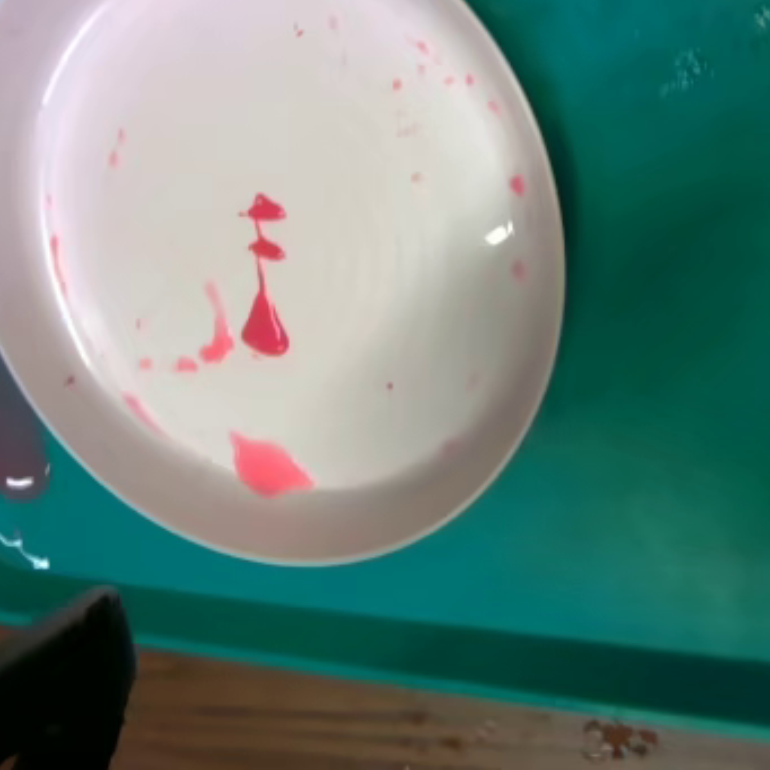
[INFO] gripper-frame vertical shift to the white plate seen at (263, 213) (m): up: 0.022
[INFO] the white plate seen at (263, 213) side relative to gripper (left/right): left
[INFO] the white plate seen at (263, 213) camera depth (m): 0.212
